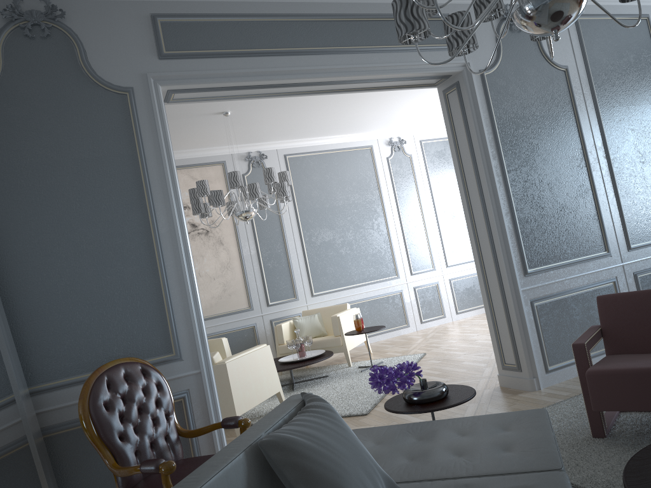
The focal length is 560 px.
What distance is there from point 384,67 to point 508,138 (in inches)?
40.3

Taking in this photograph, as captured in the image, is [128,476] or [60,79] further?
[60,79]

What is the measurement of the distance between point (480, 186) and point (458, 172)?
0.85 ft

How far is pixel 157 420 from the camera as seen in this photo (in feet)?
8.42

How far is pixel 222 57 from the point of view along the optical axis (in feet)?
10.4

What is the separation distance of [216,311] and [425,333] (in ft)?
8.72

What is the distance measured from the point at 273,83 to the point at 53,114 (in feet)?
3.97

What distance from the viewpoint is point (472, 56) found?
386cm

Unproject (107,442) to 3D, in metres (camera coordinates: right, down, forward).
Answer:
(-0.90, 0.86, 2.33)

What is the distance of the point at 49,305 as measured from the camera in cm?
268

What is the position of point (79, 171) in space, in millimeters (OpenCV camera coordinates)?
(-1224, -310, 2807)

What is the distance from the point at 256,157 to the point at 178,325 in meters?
4.36

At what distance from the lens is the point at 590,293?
3.98 meters

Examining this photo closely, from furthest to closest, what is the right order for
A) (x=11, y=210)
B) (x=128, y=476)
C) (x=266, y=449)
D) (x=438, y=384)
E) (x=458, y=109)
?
1. (x=458, y=109)
2. (x=11, y=210)
3. (x=438, y=384)
4. (x=128, y=476)
5. (x=266, y=449)

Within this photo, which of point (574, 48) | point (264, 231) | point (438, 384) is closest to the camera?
point (438, 384)

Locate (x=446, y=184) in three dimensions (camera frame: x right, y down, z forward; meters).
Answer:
(1.73, -0.71, 8.07)

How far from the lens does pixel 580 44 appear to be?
168 inches

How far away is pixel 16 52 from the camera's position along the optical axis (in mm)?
2771

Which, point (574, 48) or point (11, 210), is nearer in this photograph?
point (11, 210)

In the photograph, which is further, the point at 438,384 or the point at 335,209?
the point at 335,209

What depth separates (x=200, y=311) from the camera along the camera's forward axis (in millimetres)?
2953

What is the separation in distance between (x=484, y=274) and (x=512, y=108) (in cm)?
117

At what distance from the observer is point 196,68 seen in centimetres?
311
